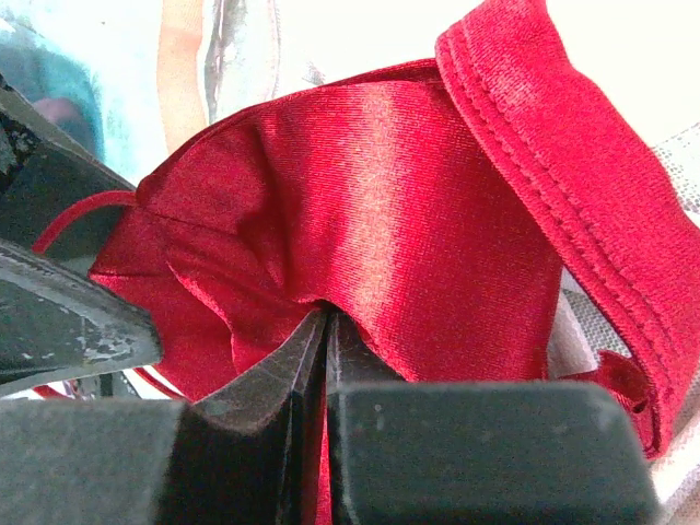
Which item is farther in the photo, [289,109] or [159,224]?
[159,224]

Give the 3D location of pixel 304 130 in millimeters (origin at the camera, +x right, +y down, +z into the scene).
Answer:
(-12, -34, 121)

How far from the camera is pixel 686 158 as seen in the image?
0.090m

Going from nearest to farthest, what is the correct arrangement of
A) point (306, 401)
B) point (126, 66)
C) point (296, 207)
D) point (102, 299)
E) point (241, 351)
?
point (306, 401) < point (102, 299) < point (296, 207) < point (241, 351) < point (126, 66)

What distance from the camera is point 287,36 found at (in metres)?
0.167

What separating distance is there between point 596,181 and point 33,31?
1.483 ft

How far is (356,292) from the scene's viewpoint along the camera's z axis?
0.119 meters

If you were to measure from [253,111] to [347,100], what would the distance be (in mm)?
32

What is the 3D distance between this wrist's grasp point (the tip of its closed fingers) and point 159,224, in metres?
0.063

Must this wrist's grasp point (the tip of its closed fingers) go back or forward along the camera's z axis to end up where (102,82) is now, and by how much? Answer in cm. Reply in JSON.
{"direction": "forward", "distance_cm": 15.4}

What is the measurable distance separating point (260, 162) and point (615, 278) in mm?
96

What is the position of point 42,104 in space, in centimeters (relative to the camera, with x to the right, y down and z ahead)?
(-21.2, -10.8, 32.1)

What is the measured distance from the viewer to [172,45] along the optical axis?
0.743ft

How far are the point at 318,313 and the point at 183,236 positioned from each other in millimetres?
53

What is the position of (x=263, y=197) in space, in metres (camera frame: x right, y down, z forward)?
(-0.026, -0.020, 0.143)

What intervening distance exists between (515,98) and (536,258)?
3.5cm

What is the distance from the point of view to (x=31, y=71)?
0.340 m

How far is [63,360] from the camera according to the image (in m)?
0.118

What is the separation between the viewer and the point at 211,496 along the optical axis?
0.040 meters

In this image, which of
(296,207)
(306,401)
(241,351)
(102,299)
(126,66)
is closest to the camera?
(306,401)

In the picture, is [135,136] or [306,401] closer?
[306,401]

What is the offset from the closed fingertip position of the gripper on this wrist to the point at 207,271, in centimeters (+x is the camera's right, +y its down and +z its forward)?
(-4.0, -1.5, 0.3)

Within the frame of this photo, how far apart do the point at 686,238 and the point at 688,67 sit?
32 mm

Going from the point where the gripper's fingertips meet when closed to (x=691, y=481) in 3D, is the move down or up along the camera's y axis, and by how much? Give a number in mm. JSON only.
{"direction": "down", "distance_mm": 28}

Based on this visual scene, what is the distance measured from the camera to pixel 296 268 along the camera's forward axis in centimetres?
14.1

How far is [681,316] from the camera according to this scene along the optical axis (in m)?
0.083

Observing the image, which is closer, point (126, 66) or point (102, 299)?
point (102, 299)
